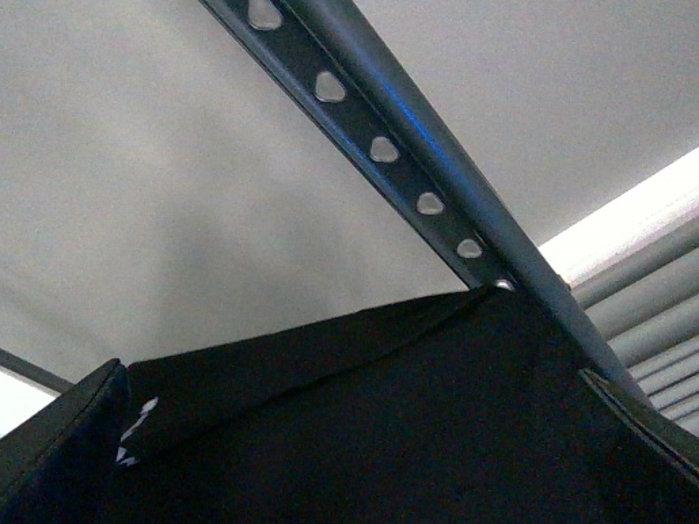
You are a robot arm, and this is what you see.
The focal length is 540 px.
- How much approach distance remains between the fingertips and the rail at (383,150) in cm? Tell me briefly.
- Approx. 24.8 centimetres.
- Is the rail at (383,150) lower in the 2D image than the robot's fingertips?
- No.
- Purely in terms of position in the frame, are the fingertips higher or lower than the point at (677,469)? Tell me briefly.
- In the frame, the fingertips appear higher than the point at (677,469).
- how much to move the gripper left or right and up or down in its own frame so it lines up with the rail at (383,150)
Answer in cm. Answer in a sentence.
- The gripper should go 4.6 centimetres to the right and 2.6 centimetres down.
